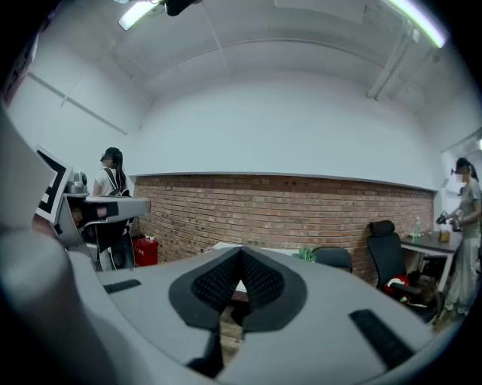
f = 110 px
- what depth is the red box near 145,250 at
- It's 105.0 cm away.
